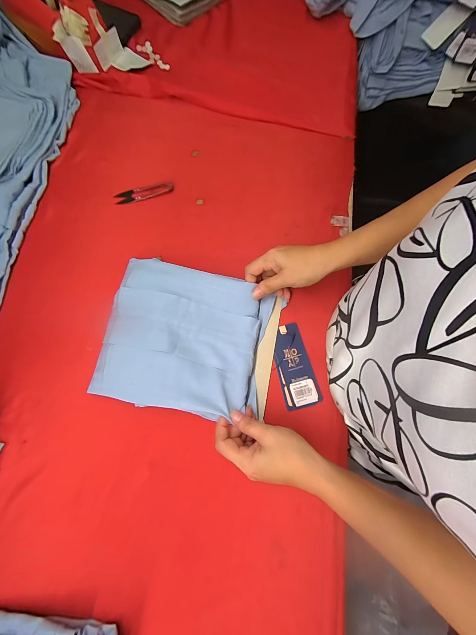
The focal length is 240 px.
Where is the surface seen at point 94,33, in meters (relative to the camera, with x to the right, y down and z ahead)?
(-0.267, -0.529, 0.447)

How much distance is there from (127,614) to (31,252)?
0.530 metres

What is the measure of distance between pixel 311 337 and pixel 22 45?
2.510 feet

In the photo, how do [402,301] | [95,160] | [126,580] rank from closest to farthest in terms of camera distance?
[402,301]
[126,580]
[95,160]

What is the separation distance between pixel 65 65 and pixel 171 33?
217mm

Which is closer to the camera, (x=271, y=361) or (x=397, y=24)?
(x=271, y=361)

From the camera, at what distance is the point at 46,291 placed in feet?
1.295

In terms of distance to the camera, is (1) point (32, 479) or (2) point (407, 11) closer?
(1) point (32, 479)

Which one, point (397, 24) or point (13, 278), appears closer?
point (13, 278)

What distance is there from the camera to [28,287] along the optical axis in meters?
0.392

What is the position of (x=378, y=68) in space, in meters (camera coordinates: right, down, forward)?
(0.314, -0.555, 0.534)

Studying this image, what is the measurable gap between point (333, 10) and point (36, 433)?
3.043 feet

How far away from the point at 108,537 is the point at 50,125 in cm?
66.9

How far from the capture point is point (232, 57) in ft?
1.593

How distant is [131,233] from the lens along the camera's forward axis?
1.359 ft

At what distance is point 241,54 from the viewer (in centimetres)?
48.6

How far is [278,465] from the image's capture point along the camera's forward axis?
25.9cm

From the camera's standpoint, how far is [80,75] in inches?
18.37

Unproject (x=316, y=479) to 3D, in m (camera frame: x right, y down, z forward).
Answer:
(0.082, 0.170, 0.252)

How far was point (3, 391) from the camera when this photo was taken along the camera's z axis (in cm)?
36.1

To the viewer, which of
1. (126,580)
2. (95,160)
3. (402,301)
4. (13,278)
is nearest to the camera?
(402,301)

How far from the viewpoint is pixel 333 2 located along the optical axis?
0.465 m

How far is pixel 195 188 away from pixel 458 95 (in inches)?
25.70
